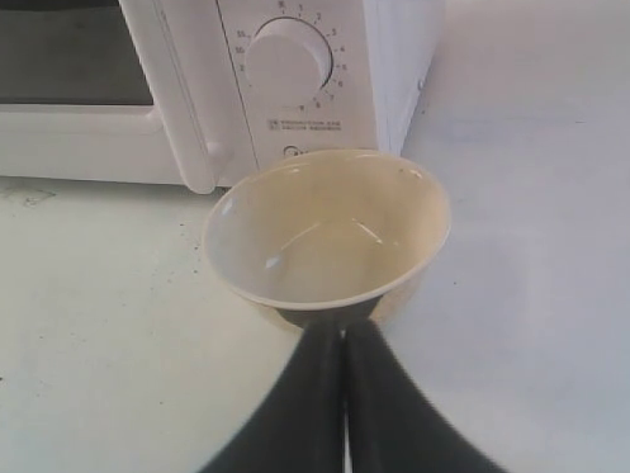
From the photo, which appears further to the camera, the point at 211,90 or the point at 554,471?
the point at 211,90

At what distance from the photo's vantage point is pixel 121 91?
41.2 cm

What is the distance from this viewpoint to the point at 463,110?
0.505 meters

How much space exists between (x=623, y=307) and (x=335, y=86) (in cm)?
18.9

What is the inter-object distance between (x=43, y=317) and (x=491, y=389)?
0.835 feet

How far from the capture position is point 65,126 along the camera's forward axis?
433 millimetres

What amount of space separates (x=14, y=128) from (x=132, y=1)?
192 millimetres

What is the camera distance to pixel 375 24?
12.95 inches

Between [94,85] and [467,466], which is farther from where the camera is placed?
[94,85]

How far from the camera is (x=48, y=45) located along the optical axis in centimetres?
40.0

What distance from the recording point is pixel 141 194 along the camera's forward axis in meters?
0.469

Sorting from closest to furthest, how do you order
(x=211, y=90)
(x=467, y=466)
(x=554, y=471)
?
1. (x=467, y=466)
2. (x=554, y=471)
3. (x=211, y=90)

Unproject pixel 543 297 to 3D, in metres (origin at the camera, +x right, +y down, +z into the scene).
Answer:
(0.121, 0.032, 0.333)

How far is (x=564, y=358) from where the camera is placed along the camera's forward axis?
301 mm

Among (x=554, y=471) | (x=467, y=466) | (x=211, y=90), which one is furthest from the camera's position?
(x=211, y=90)

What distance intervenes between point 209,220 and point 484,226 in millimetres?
171

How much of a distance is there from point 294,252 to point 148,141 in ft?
0.426

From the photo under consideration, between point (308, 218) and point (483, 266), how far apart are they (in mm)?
106

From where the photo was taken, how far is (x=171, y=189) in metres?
0.469

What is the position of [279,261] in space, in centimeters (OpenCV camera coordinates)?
(-2.1, 1.5, 37.0)

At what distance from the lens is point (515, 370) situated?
299 mm

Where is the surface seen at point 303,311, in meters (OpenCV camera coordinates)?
(-0.005, 0.032, 0.266)
